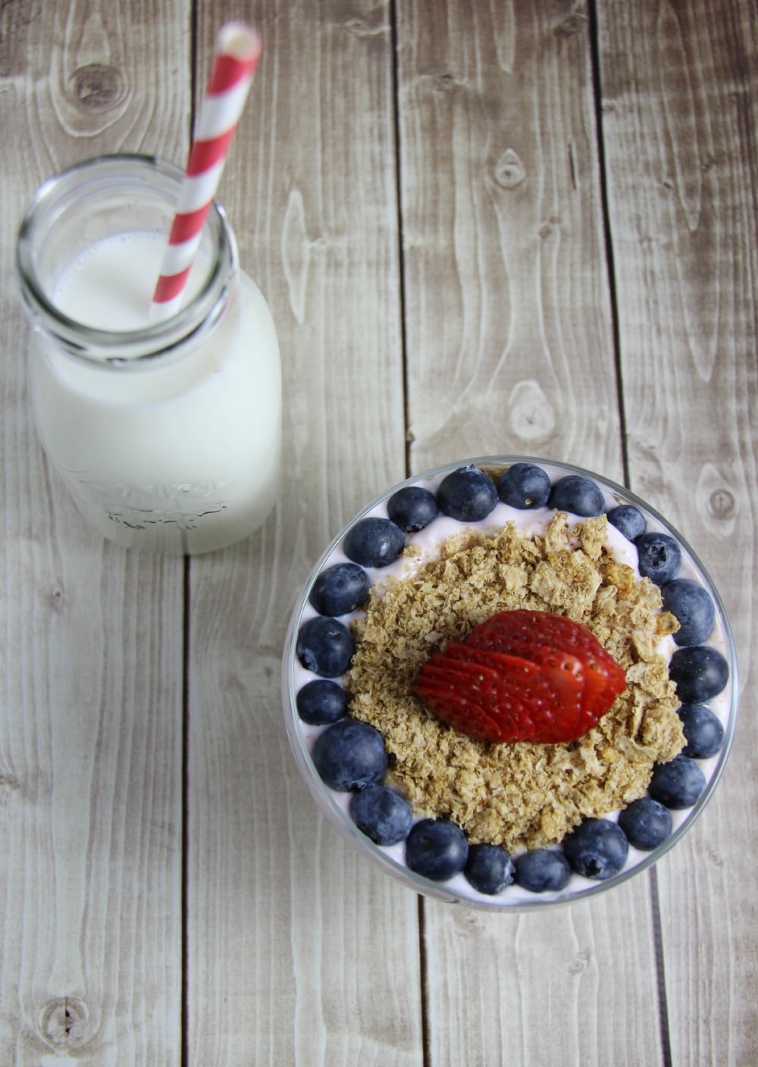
What would a ruler say the sliced strawberry at x=522, y=679 is, lengthwise, in inches? No need to be exact. Spell it out. Two inches.
2 inches: is the crushed wheat cereal at x=515, y=771 wider than that? True or false? True.
Teleop here, how wide is the sliced strawberry at x=522, y=679 so I can set the jaws, in inches? No need to be exact. Spell it out. One inch.
What is the distance between the camera and the red and white striped straw at x=206, y=158, in inches? No need to be exact. Spell it out. Twelve inches.
would the ring of blueberries at x=366, y=747 be more than 5 inches across
True or false? False.
How much jaw opening does the clear glass bowl at x=397, y=852 require, in inches? No need to be exact. Spell it out. Four inches.
Give your best guess for how wide the glass jar of milk at x=145, y=376 is. (Unit: inches) No need to be exact. Spell it out. Two inches.
